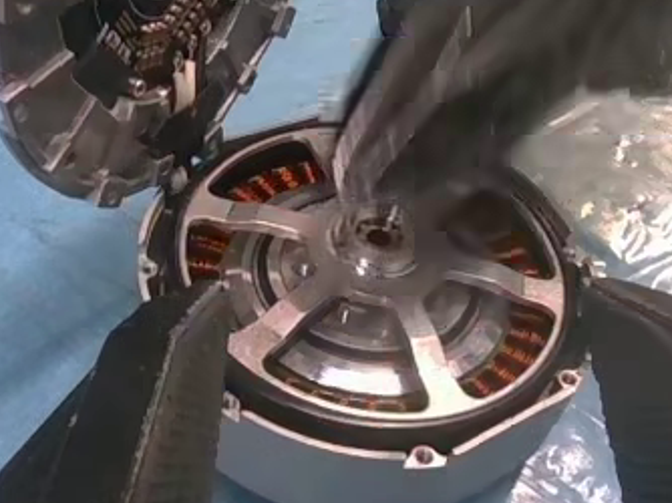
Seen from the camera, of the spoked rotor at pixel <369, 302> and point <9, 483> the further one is the spoked rotor at pixel <369, 302>.
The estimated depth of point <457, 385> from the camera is fourteen centimetres.
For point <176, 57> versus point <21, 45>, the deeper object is point <176, 57>.
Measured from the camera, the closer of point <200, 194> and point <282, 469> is point <282, 469>.
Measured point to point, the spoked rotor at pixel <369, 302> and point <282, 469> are four centimetres apart.
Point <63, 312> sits eighteen centimetres from the camera.
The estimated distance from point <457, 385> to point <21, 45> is nine centimetres.
